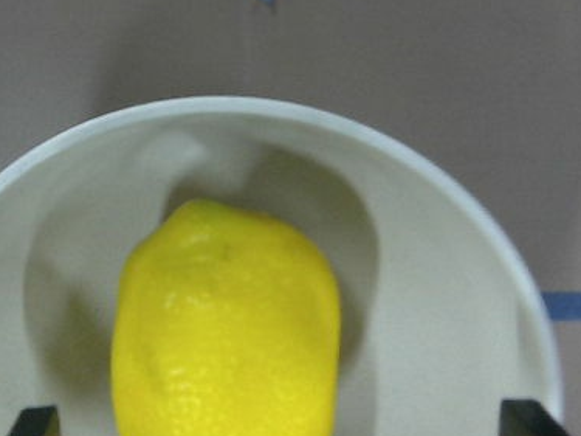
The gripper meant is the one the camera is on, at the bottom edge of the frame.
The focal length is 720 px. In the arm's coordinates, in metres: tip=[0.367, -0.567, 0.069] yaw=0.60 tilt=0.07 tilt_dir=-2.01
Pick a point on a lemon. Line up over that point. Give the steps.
Lemon: at (226, 315)
Going straight down, the gripper lands at: (274, 395)
Offset right in the image ≈ -0.011 m
Offset up in the image ≈ 0.018 m
Image right, in the arm's axes = (cos(yaw), sin(yaw)) = (cos(0.60), sin(0.60)) = (0.825, 0.565)
Image up, in the arm's axes = (-sin(yaw), cos(yaw)) = (-0.565, 0.825)
Move = offset right × image right + offset up × image up = -0.011 × (0.825, 0.565) + 0.018 × (-0.565, 0.825) = (-0.019, 0.009) m
Goal = tip + move = (0.367, -0.567) + (-0.019, 0.009) = (0.348, -0.558) m
Distance to move = √((-0.019)² + 0.009²) = 0.021 m
Already lined up (within 0.02 m)? 0.021 ≥ 0.02, so no
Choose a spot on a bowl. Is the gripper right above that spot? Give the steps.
Bowl: at (6, 331)
Going straight down, the gripper lands at: (274, 395)
Offset right in the image ≈ -0.074 m
Offset up in the image ≈ 0.005 m
Image right, in the arm's axes = (cos(yaw), sin(yaw)) = (cos(0.60), sin(0.60)) = (0.825, 0.565)
Image up, in the arm's axes = (-sin(yaw), cos(yaw)) = (-0.565, 0.825)
Move = offset right × image right + offset up × image up = -0.074 × (0.825, 0.565) + 0.005 × (-0.565, 0.825) = (-0.064, -0.038) m
Goal = tip + move = (0.367, -0.567) + (-0.064, -0.038) = (0.303, -0.605) m
Distance to move = √((-0.064)² + (-0.038)²) = 0.074 m
Lined up (within 0.02 m)? 0.074 ≥ 0.02, so no
